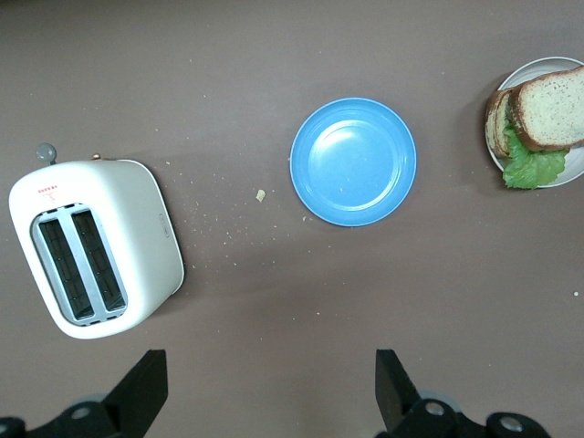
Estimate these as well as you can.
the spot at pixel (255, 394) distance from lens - 63.7 centimetres.
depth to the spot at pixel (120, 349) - 61.9 centimetres.
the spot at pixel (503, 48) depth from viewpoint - 55.4 centimetres.
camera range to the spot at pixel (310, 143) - 55.7 centimetres.
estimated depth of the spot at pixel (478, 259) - 60.4 centimetres.
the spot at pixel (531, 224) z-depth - 59.7 centimetres.
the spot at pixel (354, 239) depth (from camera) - 59.6 centimetres.
